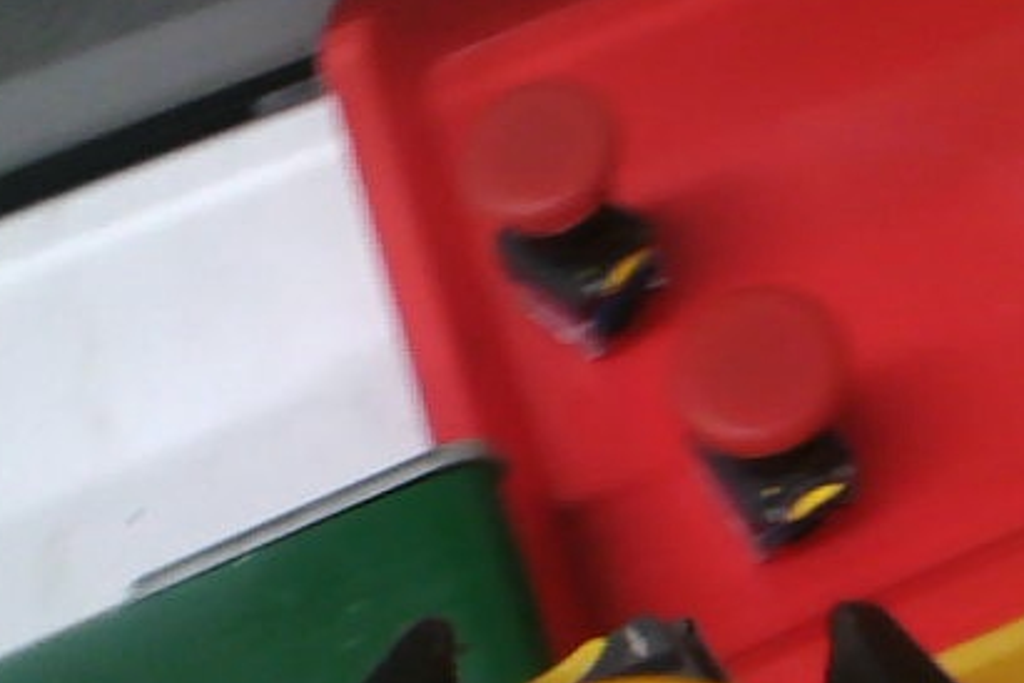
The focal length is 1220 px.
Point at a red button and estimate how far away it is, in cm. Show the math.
Location: (758, 380)
Edge pixels: (761, 287), (761, 454)
Span in the image = 454 - 287 = 167 px
Physical span ≈ 3.7 cm
Depth = focal length × physical span / span in the image = 1220 × 3.7 / 167 = 27.0 cm
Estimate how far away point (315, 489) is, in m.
0.343
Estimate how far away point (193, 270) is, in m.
0.380
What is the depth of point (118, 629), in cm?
25.8
